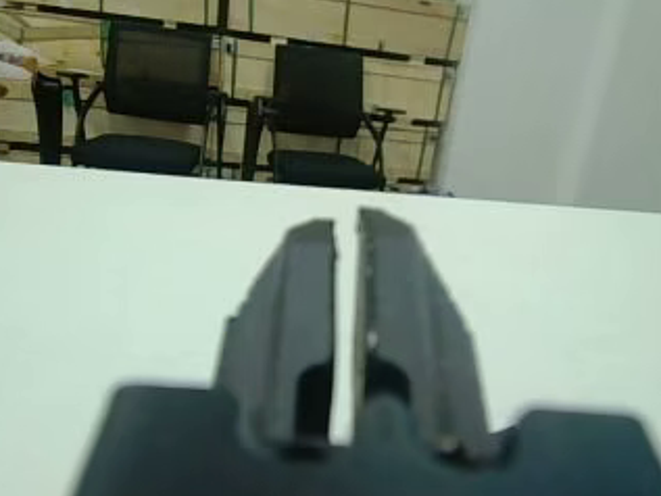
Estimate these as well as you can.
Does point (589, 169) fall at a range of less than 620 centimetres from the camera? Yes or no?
yes

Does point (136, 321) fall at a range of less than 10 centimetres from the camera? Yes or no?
no

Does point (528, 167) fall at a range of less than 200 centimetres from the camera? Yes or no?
no

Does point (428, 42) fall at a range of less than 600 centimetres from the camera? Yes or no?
yes

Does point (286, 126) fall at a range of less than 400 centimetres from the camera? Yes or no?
yes

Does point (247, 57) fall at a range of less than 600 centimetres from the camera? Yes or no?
yes

